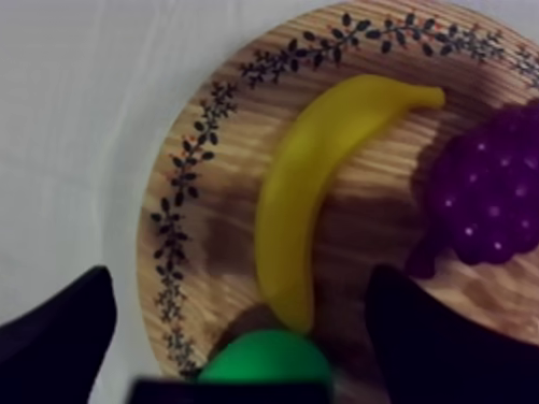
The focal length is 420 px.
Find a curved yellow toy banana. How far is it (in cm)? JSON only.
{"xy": [354, 110], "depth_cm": 19.2}
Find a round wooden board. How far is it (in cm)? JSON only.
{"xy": [431, 44], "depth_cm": 19.7}
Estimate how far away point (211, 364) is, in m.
0.203
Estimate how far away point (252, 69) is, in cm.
22.8
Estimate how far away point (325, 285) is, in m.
0.228
